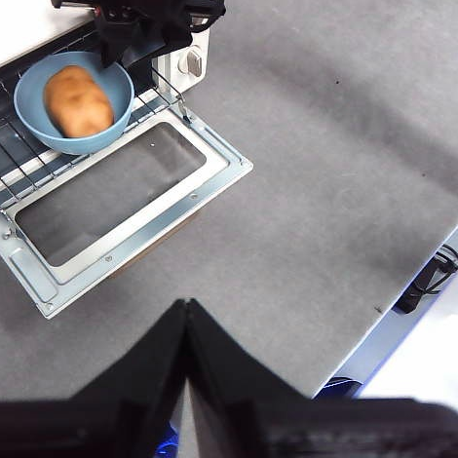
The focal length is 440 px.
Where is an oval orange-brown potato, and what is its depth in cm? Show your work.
Position in the image: (77, 100)
Edge pixels: (54, 74), (98, 133)
Size in pixels = sqrt((98 - 54)^2 + (133 - 74)^2) = 74 px
Actual size ≈ 8.0 cm
Distance from the camera = focal length * actual size / size in pixels = 440 * 8.0 / 74 = 47.6 cm
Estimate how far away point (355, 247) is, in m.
0.535
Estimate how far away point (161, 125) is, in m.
0.615
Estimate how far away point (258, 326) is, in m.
0.487
